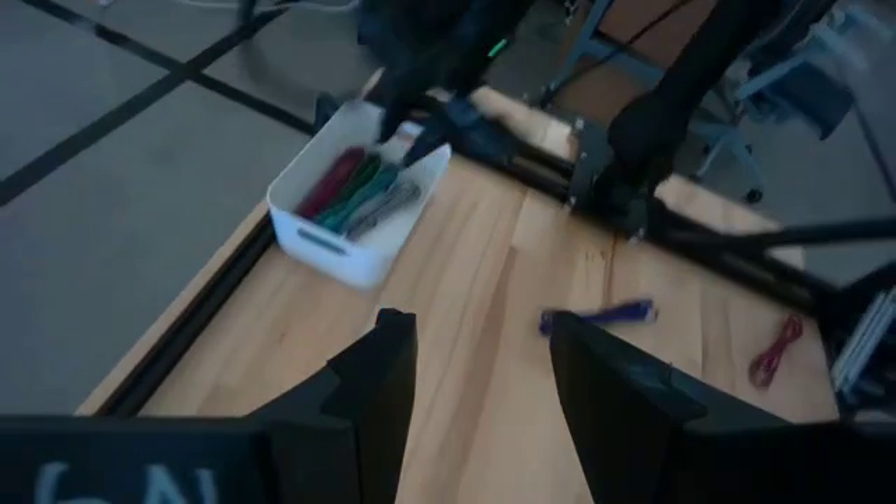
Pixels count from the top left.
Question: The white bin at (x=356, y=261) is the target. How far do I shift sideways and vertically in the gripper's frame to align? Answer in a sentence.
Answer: Move 105 mm to the left and 102 mm down.

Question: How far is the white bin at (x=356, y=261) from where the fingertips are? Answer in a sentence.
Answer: Distance is 354 mm.

